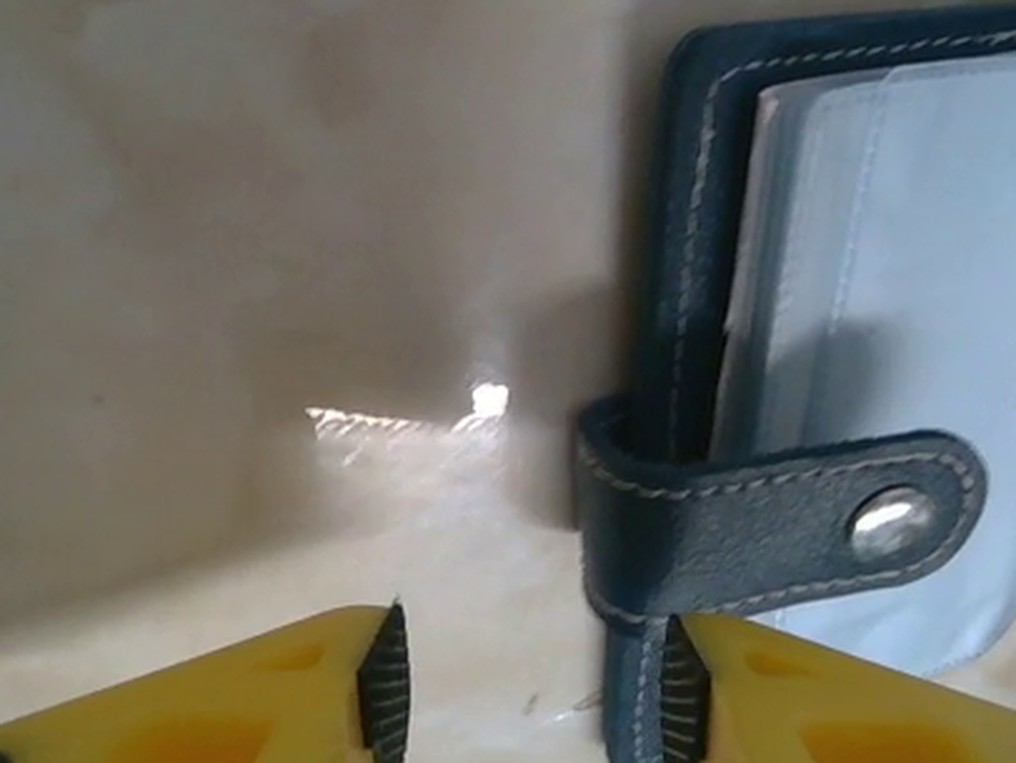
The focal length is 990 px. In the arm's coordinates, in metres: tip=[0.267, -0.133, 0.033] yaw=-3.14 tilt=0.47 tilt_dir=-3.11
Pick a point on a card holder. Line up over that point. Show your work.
Card holder: pixel (741, 526)
Where the gripper would land: (451, 530)
Offset right in the image ~ 0.025 m
Offset up in the image ~ 0.005 m
Image right, in the arm's axes = (cos(yaw), sin(yaw)) = (cos(-3.14), sin(-3.14)) = (-1.000, -0.002)
Image up, in the arm's axes = (-sin(yaw), cos(yaw)) = (0.002, -1.000)
Move = offset right * image right + offset up * image up = 0.025 * (-1.000, -0.002) + 0.005 * (0.002, -1.000) = (-0.025, -0.005) m
Goal = tip + move = (0.267, -0.133) + (-0.025, -0.005) = (0.242, -0.138) m
Distance to move = sqrt((-0.025)**2 + (-0.005)**2) = 0.025 m
Lined up already (within 0.02 m)? 0.025 >= 0.02, so no
